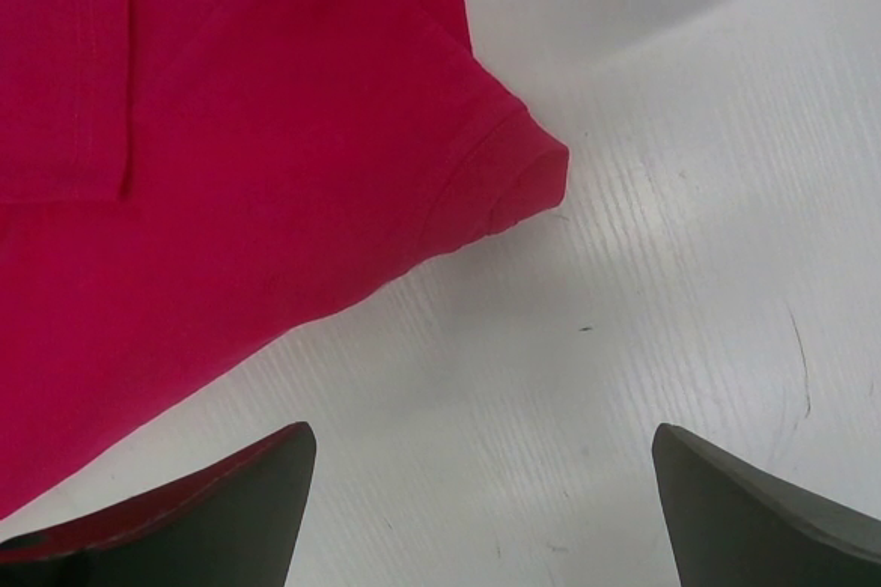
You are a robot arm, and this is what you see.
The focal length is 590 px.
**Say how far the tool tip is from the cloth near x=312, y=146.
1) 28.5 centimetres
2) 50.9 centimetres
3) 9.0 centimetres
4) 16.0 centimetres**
4

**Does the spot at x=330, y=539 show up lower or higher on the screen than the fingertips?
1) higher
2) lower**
2

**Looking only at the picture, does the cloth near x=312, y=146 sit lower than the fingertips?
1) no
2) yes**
1

